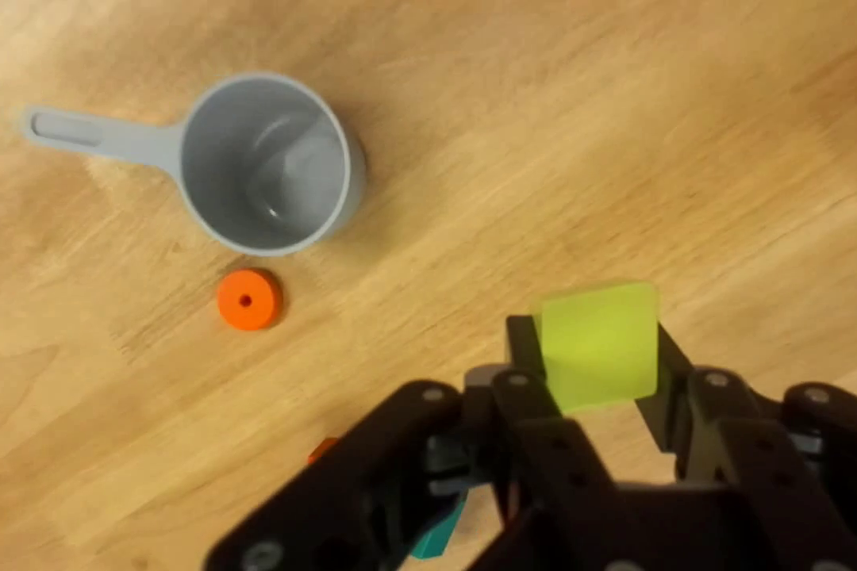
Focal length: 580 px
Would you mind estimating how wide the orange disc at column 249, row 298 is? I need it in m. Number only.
0.038
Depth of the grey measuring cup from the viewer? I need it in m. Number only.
0.335
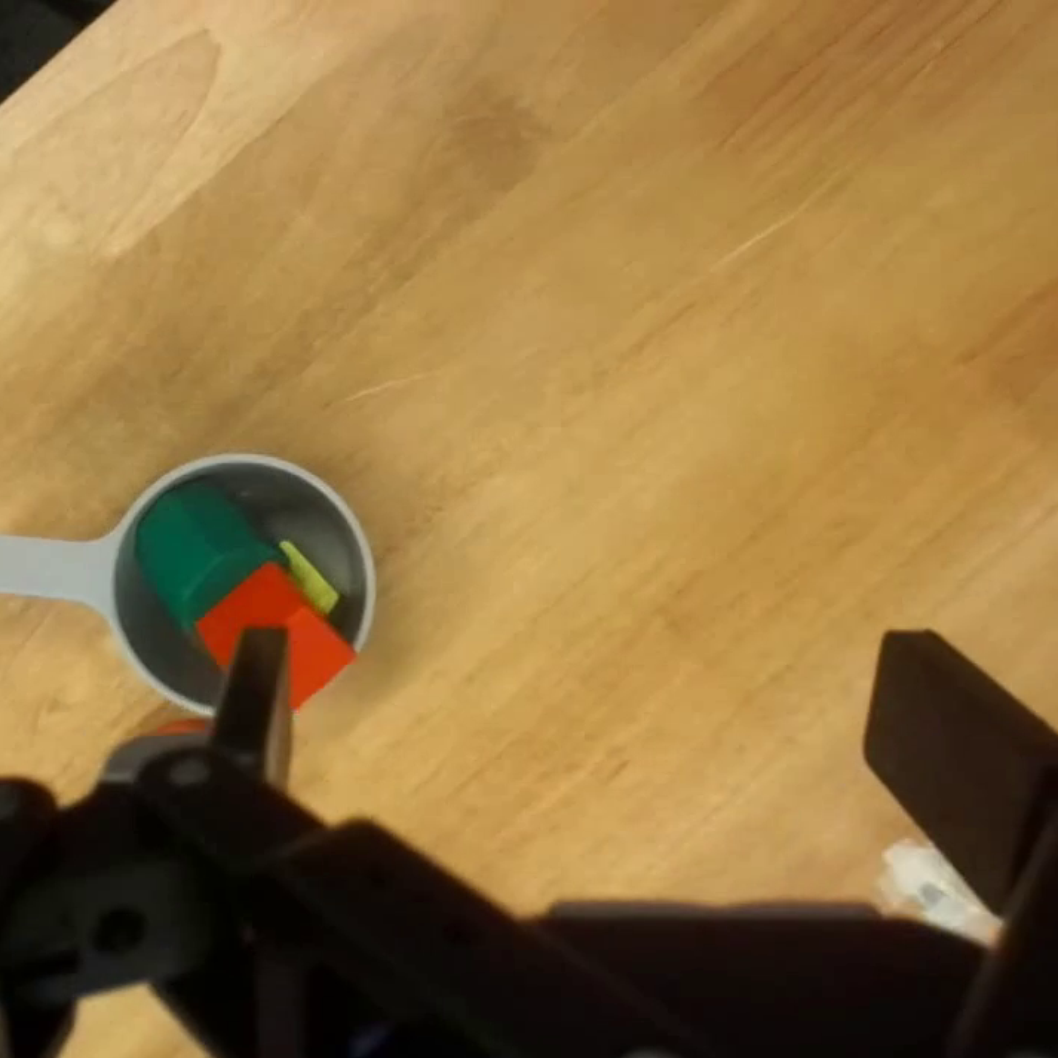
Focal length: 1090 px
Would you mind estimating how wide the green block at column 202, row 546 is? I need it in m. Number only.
0.036
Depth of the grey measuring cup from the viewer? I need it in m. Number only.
0.348
